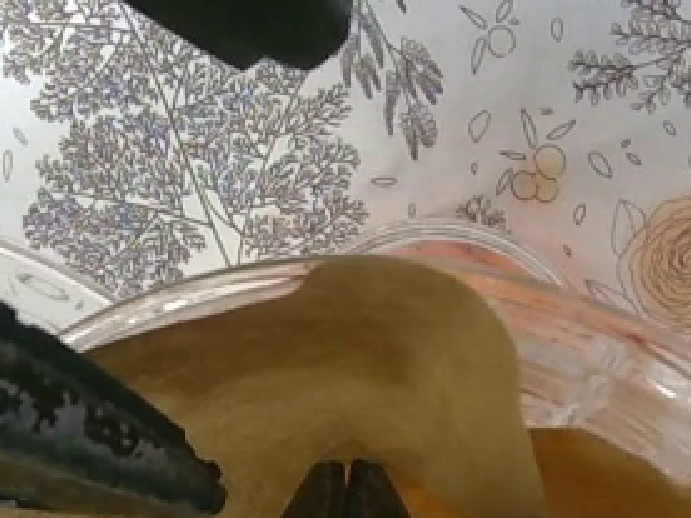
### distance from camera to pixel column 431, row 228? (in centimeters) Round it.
29 centimeters or so.

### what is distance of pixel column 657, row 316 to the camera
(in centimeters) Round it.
Around 28 centimeters.

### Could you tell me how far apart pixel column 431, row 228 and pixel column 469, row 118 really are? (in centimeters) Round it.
About 3 centimeters, straight-line.

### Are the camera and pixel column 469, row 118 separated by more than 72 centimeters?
No.

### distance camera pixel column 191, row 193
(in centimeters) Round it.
30 centimeters or so.

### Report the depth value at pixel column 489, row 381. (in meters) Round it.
The depth is 0.15 meters.

